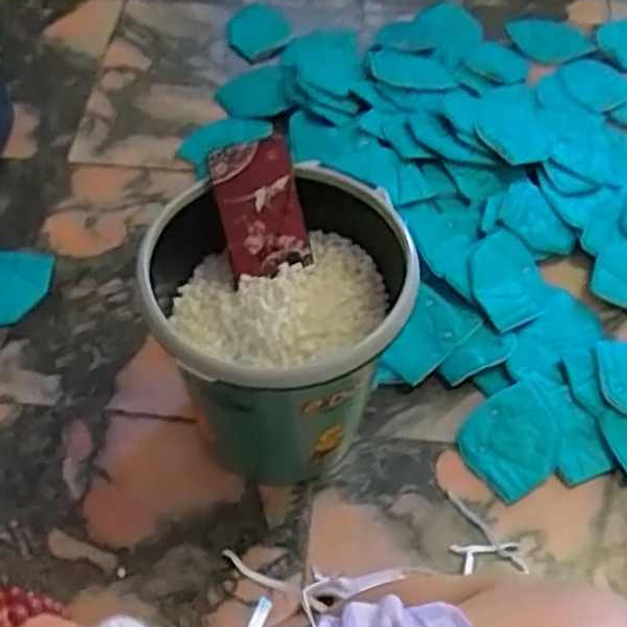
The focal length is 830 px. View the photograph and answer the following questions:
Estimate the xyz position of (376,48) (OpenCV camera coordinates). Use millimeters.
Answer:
(93, -397, 1303)

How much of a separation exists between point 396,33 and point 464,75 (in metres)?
0.14

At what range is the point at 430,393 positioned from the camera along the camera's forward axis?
0.97 meters

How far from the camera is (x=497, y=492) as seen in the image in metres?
0.90

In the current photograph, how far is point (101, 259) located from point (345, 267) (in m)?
0.41

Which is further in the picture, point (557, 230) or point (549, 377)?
point (557, 230)

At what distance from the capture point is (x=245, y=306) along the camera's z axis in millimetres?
783

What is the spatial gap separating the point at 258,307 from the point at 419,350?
272mm

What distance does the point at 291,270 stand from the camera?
2.634 ft

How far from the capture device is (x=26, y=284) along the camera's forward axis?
104.9 centimetres

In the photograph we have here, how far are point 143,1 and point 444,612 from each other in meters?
1.26

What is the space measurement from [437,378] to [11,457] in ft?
1.62

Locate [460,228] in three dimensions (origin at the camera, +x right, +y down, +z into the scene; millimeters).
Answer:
(181, -103, 1051)

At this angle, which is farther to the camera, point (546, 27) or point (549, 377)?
point (546, 27)

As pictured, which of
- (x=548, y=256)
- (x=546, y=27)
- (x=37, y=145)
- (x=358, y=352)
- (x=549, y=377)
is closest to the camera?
(x=358, y=352)

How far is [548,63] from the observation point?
1.32 m

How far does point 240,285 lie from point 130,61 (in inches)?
26.88

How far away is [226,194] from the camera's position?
2.620ft

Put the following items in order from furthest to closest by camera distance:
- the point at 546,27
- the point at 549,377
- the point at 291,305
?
the point at 546,27 → the point at 549,377 → the point at 291,305

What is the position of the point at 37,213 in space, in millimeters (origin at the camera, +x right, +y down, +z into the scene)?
(-372, -134, 1115)

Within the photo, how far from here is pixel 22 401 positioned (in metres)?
0.96

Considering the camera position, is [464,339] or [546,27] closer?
[464,339]

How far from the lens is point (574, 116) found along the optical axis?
4.000 feet
